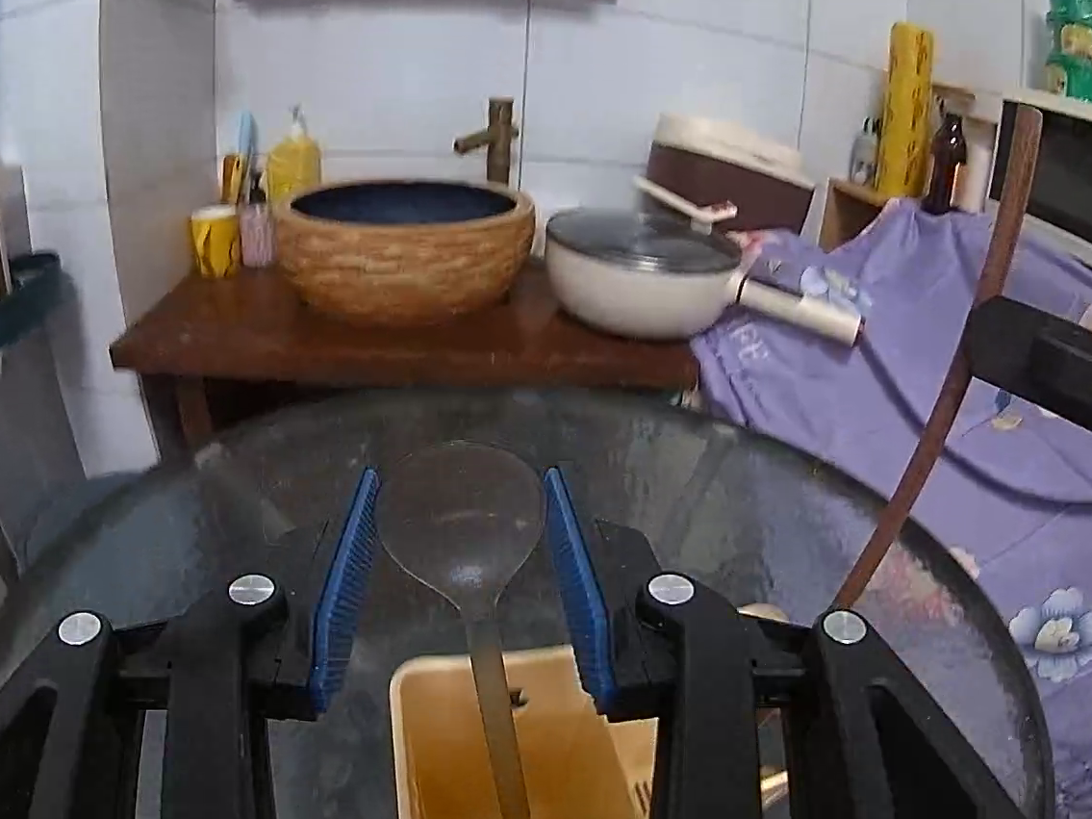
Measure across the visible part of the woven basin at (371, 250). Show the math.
True size ≈ 33.9 cm
Edge pixels: (278, 253), (527, 253)
Apparent size = 527 - 278 = 249 px
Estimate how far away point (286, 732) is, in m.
0.27
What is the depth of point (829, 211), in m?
1.11
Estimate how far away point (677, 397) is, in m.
0.74
